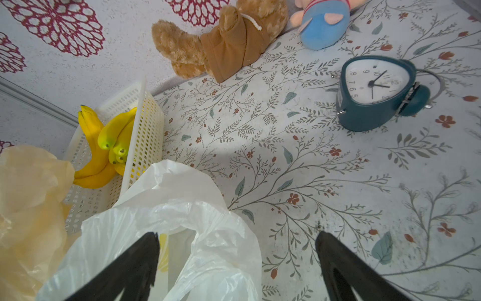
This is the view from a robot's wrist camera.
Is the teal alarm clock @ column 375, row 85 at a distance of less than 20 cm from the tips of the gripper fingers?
nope
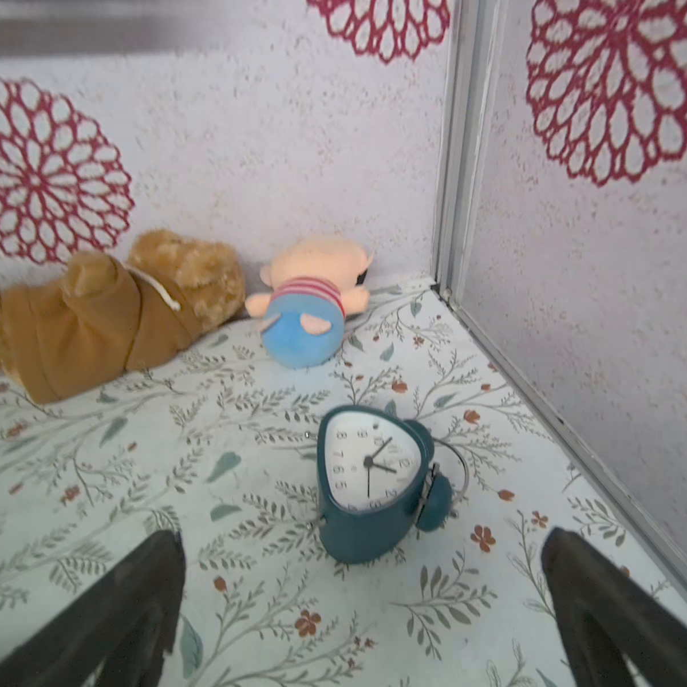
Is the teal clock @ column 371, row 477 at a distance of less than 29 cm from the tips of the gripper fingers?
yep
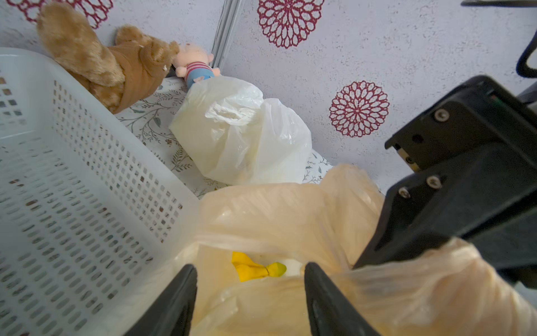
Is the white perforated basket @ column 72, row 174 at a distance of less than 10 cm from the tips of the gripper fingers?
nope
